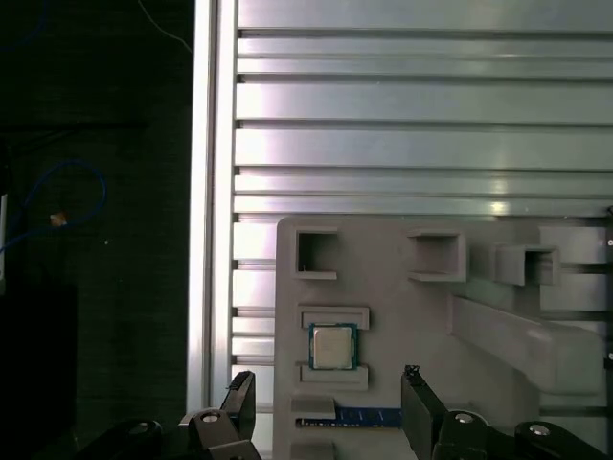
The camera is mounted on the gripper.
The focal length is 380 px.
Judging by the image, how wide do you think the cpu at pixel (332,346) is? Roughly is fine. 39 millimeters
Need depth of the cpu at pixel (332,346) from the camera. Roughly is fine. 298 millimeters
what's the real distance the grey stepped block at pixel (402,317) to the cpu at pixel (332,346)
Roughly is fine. 63 millimeters
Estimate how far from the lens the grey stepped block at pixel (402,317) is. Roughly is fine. 312 millimeters
